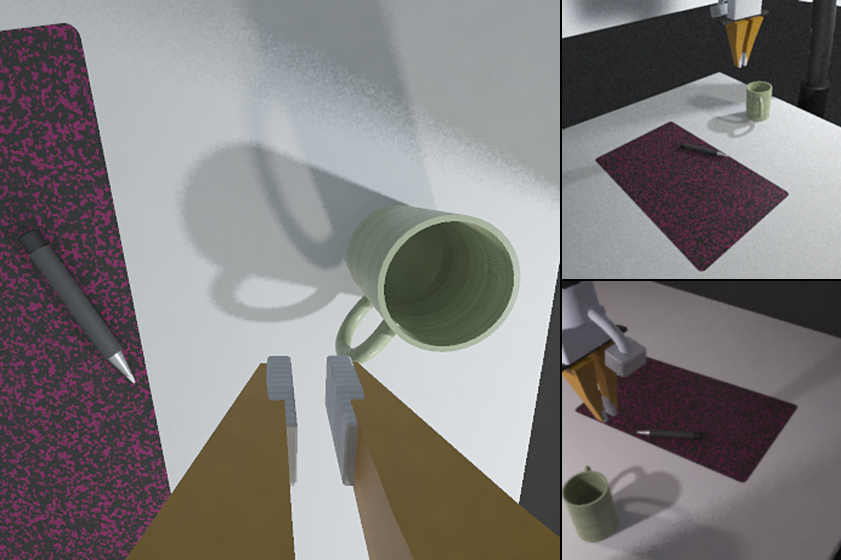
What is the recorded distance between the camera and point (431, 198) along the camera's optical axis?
0.882 ft

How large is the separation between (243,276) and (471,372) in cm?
18.3

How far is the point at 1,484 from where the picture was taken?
31.9cm

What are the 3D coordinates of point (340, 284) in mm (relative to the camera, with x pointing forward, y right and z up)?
(282, 43, -3)

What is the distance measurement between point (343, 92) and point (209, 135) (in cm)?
8.9

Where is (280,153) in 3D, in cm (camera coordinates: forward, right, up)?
(26.2, 0.1, 8.2)

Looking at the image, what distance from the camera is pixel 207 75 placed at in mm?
251

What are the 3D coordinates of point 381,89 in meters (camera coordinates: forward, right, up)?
(0.253, 0.063, 0.120)

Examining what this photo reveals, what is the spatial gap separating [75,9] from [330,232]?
0.681 ft

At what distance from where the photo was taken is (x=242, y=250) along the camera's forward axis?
0.28 m

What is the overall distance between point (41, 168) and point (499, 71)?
29.9cm

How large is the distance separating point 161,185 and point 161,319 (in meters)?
0.10

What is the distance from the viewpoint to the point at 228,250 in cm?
27.6

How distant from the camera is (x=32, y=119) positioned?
256 millimetres

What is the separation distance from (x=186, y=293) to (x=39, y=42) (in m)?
0.18

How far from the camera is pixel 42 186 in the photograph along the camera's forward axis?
0.27 metres

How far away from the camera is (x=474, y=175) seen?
265 mm

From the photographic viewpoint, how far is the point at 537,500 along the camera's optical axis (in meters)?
1.17
